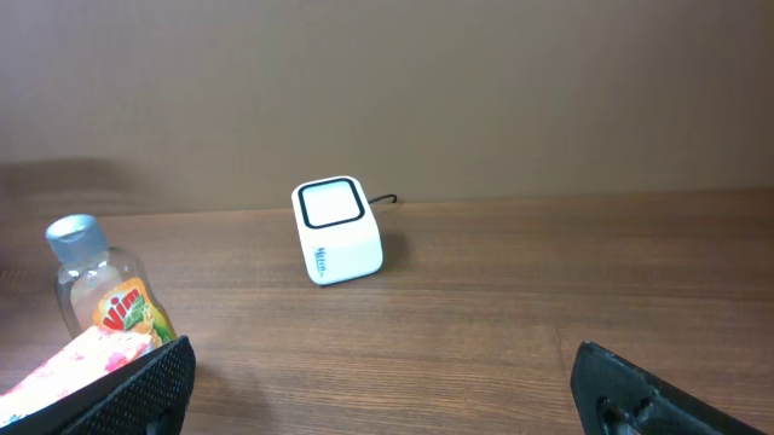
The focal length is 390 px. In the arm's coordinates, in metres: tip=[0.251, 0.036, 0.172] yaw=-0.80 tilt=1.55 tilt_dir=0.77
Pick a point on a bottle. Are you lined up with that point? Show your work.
Bottle: at (105, 297)
Spot straight below the gripper: below the image
Error right in the image ≈ -0.214 m
Error up in the image ≈ 0.160 m
Image right, in the arm's axes = (cos(yaw), sin(yaw)) = (cos(-0.80), sin(-0.80)) = (0.697, -0.717)
Image up, in the arm's axes = (-sin(yaw), cos(yaw)) = (0.717, 0.697)
Move = error right × image right + error up × image up = -0.214 × (0.697, -0.717) + 0.160 × (0.717, 0.697) = (-0.034, 0.265) m
Target = tip + move = (0.251, 0.036) + (-0.034, 0.265) = (0.217, 0.301) m
Distance to move = √((-0.034)² + 0.265²) = 0.267 m
Lined up (within 0.02 m)? 0.267 ≥ 0.02, so no
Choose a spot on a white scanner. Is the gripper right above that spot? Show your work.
White scanner: at (334, 215)
Spot straight below the gripper: below the image
Error right in the image ≈ -0.072 m
Error up in the image ≈ 0.347 m
Image right, in the arm's axes = (cos(yaw), sin(yaw)) = (cos(-0.80), sin(-0.80)) = (0.697, -0.717)
Image up, in the arm's axes = (-sin(yaw), cos(yaw)) = (0.717, 0.697)
Move = error right × image right + error up × image up = -0.072 × (0.697, -0.717) + 0.347 × (0.717, 0.697) = (0.199, 0.293) m
Target = tip + move = (0.251, 0.036) + (0.199, 0.293) = (0.450, 0.329) m
Distance to move = √(0.199² + 0.293²) = 0.354 m
Lined up (within 0.02 m)? 0.354 ≥ 0.02, so no
